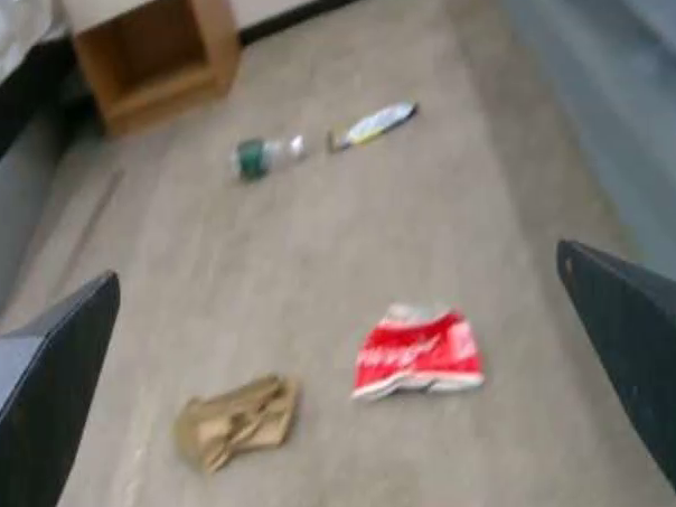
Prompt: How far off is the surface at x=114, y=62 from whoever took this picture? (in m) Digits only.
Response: 1.721

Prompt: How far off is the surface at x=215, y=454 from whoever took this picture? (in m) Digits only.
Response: 0.743

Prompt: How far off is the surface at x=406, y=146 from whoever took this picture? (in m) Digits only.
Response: 1.134

